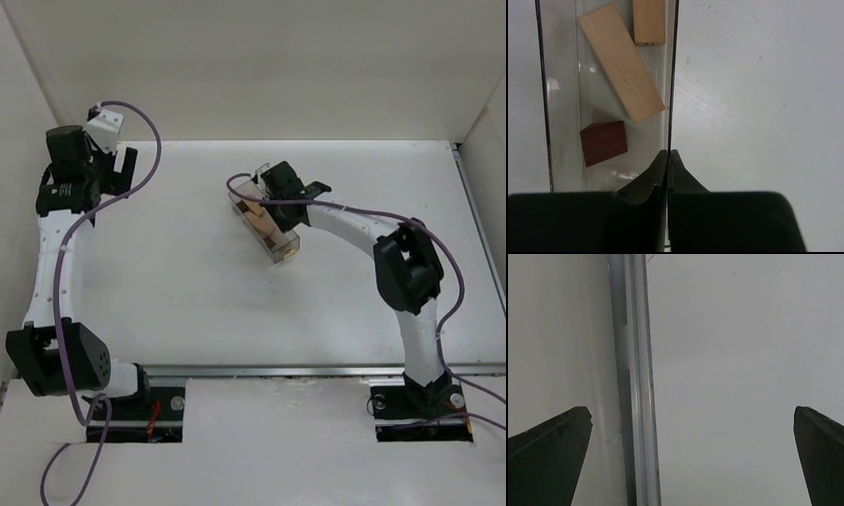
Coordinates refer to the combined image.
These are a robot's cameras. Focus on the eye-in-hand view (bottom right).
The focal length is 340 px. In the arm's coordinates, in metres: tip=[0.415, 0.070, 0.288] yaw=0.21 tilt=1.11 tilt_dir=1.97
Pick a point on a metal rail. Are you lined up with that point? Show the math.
Metal rail: pixel (631, 337)
Spot straight below the gripper: (780, 430)
Error right in the picture ≈ -0.223 m
Error up in the picture ≈ 0.146 m
Picture right, in the arm's axes = (cos(yaw), sin(yaw)) = (cos(0.21), sin(0.21)) = (0.978, 0.208)
Picture up, in the arm's axes = (-sin(yaw), cos(yaw)) = (-0.208, 0.978)
Move = error right · picture right + error up · picture up = -0.223 · (0.978, 0.208) + 0.146 · (-0.208, 0.978) = (-0.248, 0.096) m
Target = tip + move = (0.415, 0.070) + (-0.248, 0.096) = (0.167, 0.166) m
Length of the move = √((-0.248)² + 0.096²) = 0.266 m
Lined up (within 0.02 m)? 0.266 ≥ 0.02, so no
